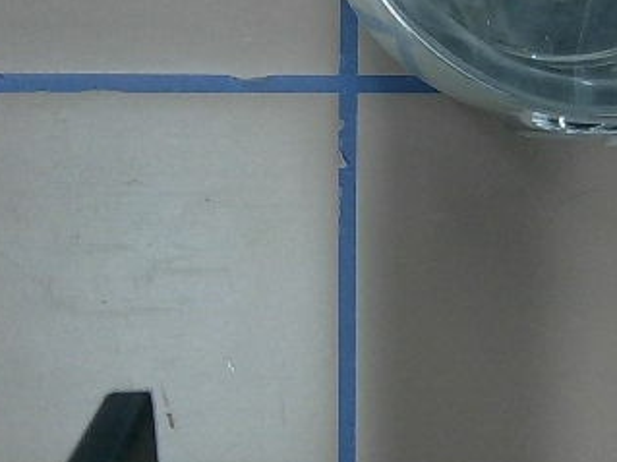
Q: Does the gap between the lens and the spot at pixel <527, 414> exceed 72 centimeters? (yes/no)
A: No.
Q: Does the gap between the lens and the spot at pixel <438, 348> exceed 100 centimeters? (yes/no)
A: No.
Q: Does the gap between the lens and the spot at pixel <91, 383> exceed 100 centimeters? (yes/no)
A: No.
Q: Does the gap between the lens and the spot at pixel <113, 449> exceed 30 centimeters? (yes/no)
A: No.
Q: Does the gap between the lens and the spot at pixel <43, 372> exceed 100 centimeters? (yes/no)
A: No.
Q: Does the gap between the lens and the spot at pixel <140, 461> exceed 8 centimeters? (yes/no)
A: Yes.
